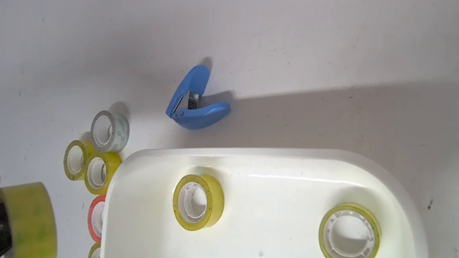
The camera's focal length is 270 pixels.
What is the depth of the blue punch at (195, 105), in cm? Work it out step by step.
Physical size ~ 4.8 cm
Edge pixels: (181, 81), (207, 126)
Size in pixels = sqrt((207 - 181)**2 + (126 - 81)**2) = 52 px
Distance from the camera = focal length * physical size / size in pixels = 270 * 4.8 / 52 = 24.9 cm
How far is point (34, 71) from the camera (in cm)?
43.6
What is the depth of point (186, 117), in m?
0.263
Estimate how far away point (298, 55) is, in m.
0.242
